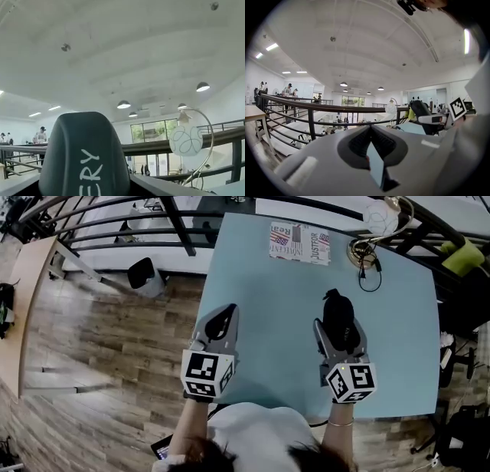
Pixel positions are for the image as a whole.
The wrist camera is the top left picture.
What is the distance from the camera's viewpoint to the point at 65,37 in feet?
7.97

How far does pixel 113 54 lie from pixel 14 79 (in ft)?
9.63

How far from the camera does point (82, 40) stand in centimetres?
274.5

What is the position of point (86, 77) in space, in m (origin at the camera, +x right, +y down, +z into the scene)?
(-1.411, -0.863, 4.222)

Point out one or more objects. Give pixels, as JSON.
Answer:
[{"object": "case", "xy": [84, 180]}]

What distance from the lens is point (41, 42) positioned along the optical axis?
2253 millimetres

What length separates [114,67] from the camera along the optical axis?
4.12 meters

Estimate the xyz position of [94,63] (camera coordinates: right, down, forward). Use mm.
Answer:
(-934, -1216, 3711)

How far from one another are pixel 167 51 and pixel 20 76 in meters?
4.46

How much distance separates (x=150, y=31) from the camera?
3068 mm

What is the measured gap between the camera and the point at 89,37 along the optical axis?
2760 mm

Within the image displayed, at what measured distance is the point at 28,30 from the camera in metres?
1.80

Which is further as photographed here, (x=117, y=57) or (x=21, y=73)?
(x=117, y=57)

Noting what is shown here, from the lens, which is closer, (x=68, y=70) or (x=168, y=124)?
(x=68, y=70)

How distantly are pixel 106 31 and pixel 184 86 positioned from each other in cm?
498.2

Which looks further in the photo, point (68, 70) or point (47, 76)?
point (68, 70)

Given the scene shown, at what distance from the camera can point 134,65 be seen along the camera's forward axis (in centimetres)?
426.3

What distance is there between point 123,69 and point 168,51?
171.6cm
